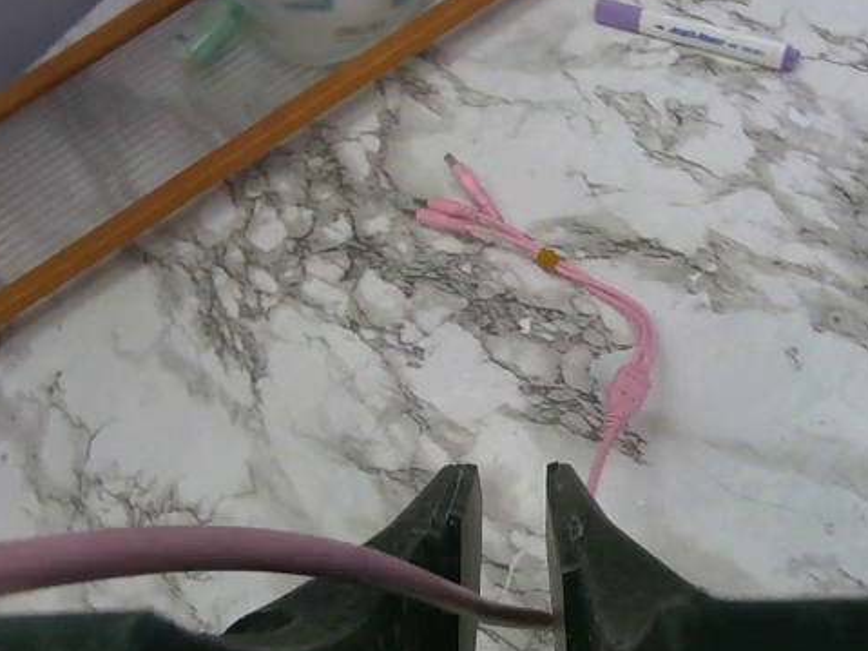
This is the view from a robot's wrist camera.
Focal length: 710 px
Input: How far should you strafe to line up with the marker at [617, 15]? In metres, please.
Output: Right by 0.055 m
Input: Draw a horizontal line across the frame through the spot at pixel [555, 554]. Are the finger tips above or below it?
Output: Above
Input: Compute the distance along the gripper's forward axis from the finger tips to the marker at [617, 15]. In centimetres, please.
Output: 35.1 cm
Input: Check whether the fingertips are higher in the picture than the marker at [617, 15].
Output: No
